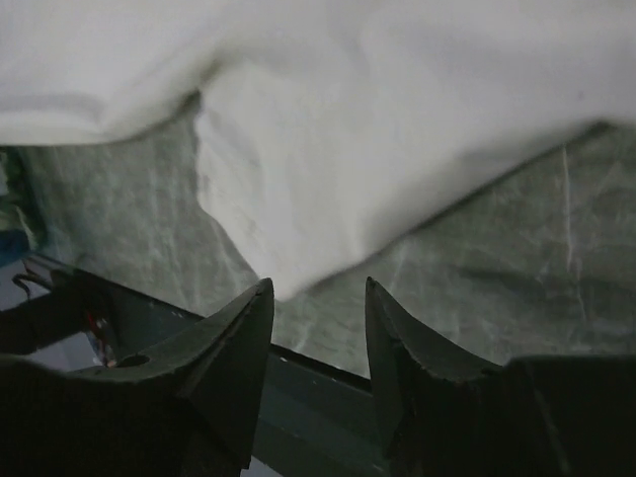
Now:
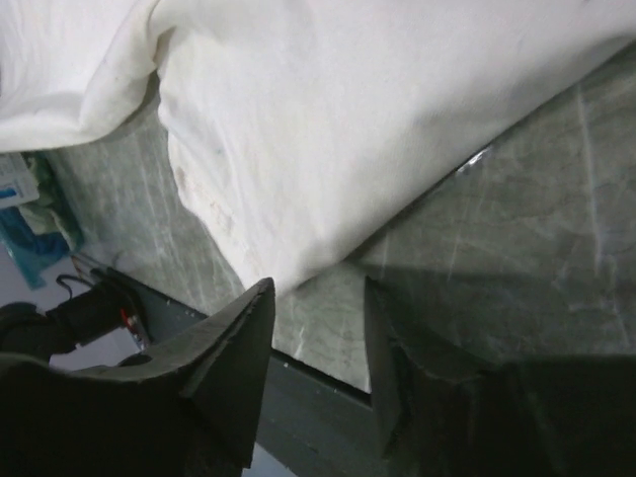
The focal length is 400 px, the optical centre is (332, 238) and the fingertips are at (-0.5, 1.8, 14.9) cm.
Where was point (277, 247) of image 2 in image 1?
[306, 249]
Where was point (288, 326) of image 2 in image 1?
[293, 322]
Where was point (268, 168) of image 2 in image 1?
[306, 181]
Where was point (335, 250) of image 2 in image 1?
[365, 250]
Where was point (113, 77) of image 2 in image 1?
[161, 89]
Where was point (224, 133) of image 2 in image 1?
[263, 148]
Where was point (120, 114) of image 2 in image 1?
[147, 122]
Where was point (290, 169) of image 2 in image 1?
[328, 183]
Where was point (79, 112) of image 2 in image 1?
[101, 115]
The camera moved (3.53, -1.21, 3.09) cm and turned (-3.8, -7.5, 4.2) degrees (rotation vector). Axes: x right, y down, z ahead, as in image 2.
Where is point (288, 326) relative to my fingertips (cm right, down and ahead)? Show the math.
In image 1: (293, 322)
Lens distortion: small
With the camera's turn undone = (293, 322) rotated by (3.8, 7.5, -4.2) degrees = (351, 295)
Disparity in x = 351 - 288 = 63 px
Pixels from centre = 351 - 332 = 19 px
Depth = (focal length × move right - pixels from centre × move ahead) / disparity = (400 × 3.53 - 19 × 3.09) / 63 = (1412 - 58.71) / 63 = 1353.29 / 63 = 21.5 cm
Right of the camera = (x - centre x) × depth / focal length = (288 - 332) × 21.5 / 400 = -2.4 cm
Down from the camera = (y - centre y) × depth / focal length = (326 - 238) × 21.5 / 400 = 4.7 cm
From the fingertips = (right, down, depth) - fingertips = (-2.4, 4.7, 21.5) - (-0.5, 1.8, 14.9) = (-1.9, 2.9, 6.6) cm
Between the fingers? no
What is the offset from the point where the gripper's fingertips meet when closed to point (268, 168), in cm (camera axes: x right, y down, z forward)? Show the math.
In image 1: (306, 181)
Lens distortion: small
With the camera's turn undone = (306, 181) rotated by (3.8, 7.5, -4.2) degrees = (353, 154)
Disparity in x = 353 - 268 = 85 px
Pixels from centre = 353 - 332 = 21 px
Depth = (focal length × move right - pixels from centre × move ahead) / disparity = (400 × 3.53 - 21 × 3.09) / 85 = (1412 - 64.89) / 85 = 1347.11 / 85 = 15.8 cm
Right of the camera = (x - centre x) × depth / focal length = (268 - 332) × 15.8 / 400 = -2.5 cm
Down from the camera = (y - centre y) × depth / focal length = (168 - 238) × 15.8 / 400 = -2.8 cm
From the fingertips = (right, down, depth) - fingertips = (-2.5, -2.8, 15.8) - (-0.5, 1.8, 14.9) = (-2.0, -4.6, 0.9) cm
Between the fingers? no
